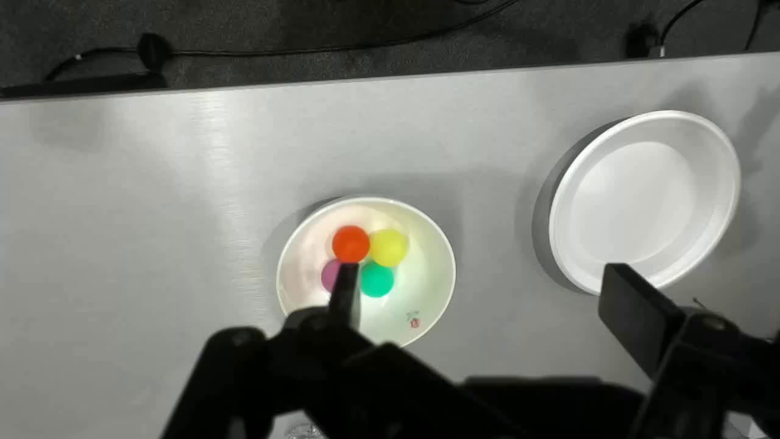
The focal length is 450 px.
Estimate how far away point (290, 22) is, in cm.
103.6
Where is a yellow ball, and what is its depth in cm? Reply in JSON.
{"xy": [388, 247], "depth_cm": 46.3}
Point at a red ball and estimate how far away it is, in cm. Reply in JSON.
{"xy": [351, 244], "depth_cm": 45.5}
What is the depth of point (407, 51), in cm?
109.8
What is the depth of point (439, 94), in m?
0.455
